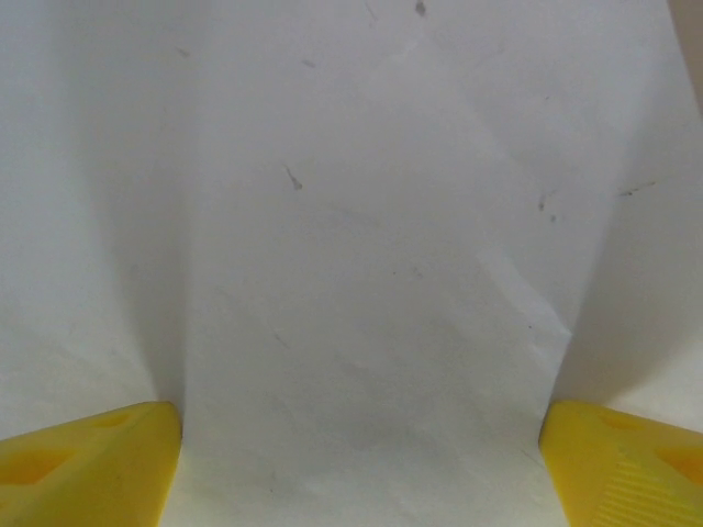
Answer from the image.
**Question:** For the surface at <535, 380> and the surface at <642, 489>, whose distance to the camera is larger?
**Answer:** The surface at <535, 380>

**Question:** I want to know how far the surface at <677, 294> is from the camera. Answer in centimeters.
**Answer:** 8.3 cm

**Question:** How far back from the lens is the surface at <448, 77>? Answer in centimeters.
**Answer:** 7.7 cm

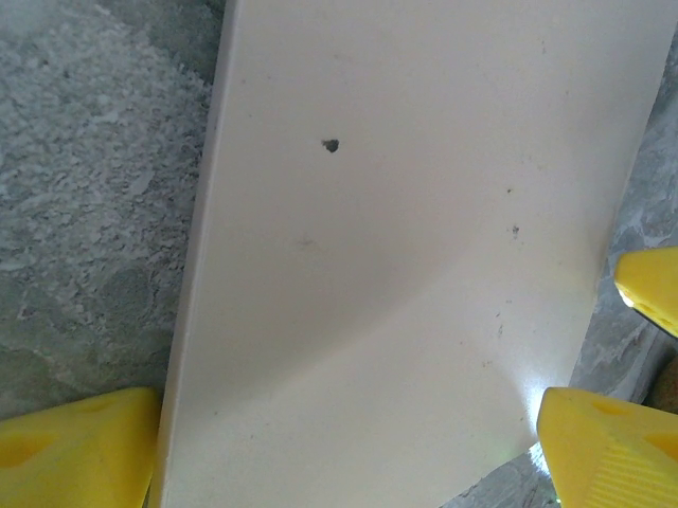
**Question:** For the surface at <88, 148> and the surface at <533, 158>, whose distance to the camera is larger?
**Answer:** The surface at <533, 158>

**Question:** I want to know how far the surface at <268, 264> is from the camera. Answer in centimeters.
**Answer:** 9.5 cm

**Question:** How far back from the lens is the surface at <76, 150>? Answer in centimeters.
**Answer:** 7.2 cm

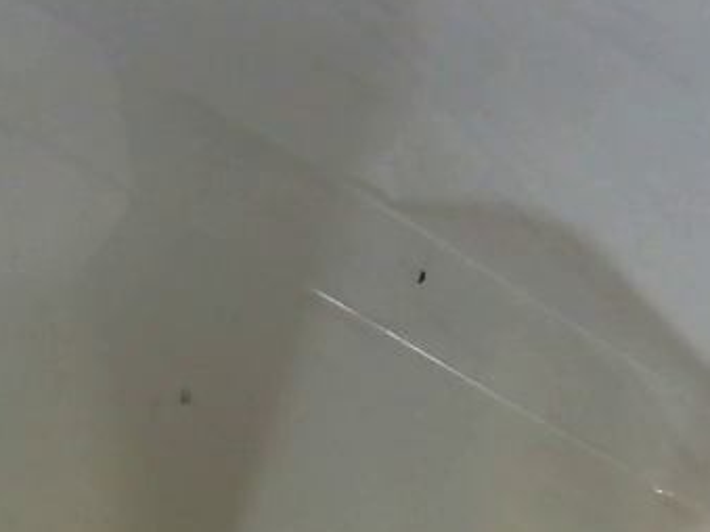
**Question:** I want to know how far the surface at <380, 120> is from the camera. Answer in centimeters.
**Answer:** 7.6 cm

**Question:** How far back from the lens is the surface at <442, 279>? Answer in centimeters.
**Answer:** 8.0 cm

